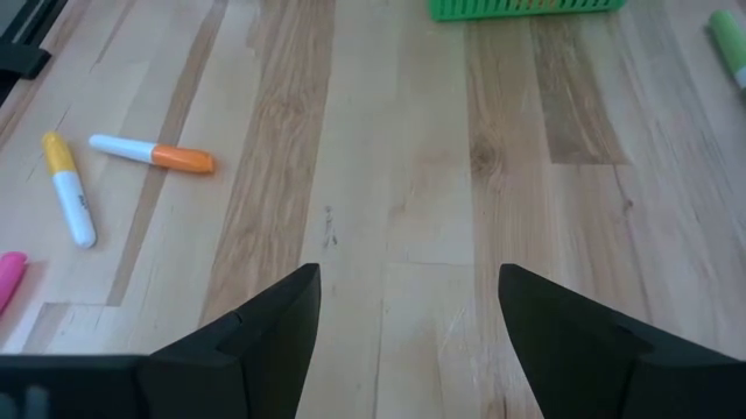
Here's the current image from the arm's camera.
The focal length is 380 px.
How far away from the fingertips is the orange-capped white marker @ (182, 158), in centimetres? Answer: 16.7 cm
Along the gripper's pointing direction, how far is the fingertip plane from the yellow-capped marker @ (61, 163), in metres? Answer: 0.119 m
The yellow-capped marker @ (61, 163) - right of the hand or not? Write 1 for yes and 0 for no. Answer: 0
